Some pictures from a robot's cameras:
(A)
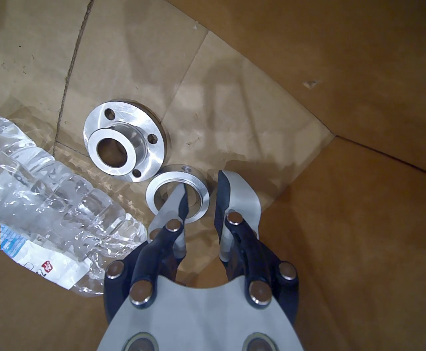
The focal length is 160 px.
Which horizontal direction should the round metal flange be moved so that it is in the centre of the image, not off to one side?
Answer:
right
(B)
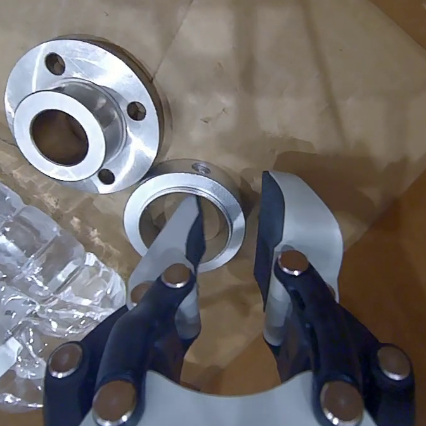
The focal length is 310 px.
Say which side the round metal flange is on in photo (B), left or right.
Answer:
left
